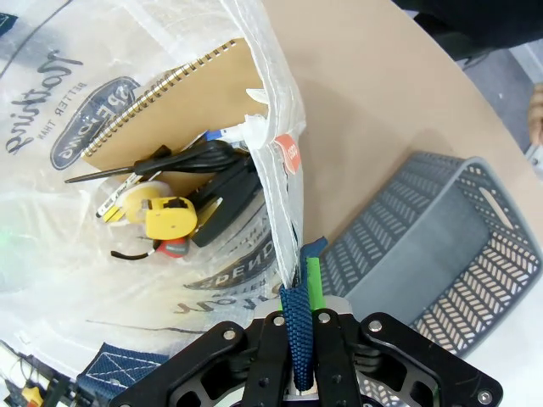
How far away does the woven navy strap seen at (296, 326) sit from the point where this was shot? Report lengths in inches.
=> 3.9 in
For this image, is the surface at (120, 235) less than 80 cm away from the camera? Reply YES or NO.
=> YES
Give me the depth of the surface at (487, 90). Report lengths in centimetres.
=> 124.3 cm
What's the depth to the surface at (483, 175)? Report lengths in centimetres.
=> 27.5 cm
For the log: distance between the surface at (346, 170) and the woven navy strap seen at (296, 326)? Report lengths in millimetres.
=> 301 mm
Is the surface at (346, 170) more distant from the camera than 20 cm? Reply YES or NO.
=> YES
